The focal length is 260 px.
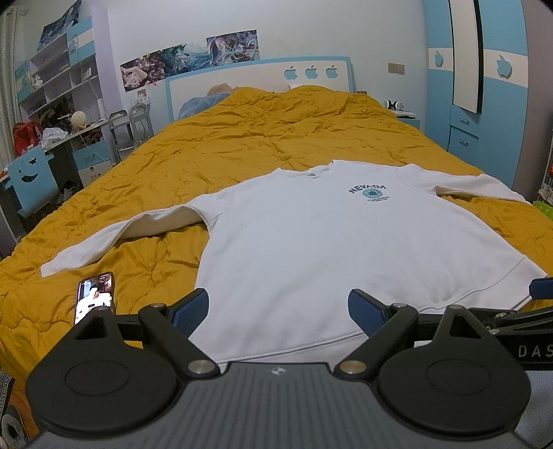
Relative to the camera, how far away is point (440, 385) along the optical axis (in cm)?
4.5

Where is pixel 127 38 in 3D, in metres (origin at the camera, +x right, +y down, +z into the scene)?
(-1.325, -1.701, 1.510)

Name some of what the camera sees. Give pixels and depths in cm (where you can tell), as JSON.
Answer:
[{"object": "phone", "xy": [94, 297], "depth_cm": 31.4}, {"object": "white long-sleeved sweatshirt", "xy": [311, 242], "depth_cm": 38.7}, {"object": "blue wardrobe", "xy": [484, 86]}, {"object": "mustard bedspread", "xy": [242, 145], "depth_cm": 105.8}, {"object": "blue chair", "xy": [33, 180]}]

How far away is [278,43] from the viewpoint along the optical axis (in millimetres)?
1689

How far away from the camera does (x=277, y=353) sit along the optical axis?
23.2 centimetres

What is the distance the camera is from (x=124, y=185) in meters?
0.795

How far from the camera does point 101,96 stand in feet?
5.223

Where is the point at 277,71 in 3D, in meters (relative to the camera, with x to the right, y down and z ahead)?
(0.009, -1.277, 1.790)

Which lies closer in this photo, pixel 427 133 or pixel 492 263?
pixel 492 263

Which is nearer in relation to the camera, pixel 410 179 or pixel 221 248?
pixel 221 248

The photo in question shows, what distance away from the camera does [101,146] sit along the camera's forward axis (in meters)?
1.653

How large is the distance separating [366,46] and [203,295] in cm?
237.5

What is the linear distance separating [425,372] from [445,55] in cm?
242.1

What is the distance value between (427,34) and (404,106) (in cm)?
79.9

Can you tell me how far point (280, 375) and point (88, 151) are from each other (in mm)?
2340

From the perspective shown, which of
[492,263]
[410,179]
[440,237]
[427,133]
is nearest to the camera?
[492,263]

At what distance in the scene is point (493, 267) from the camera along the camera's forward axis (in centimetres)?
27.5

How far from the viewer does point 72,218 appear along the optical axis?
0.591 metres
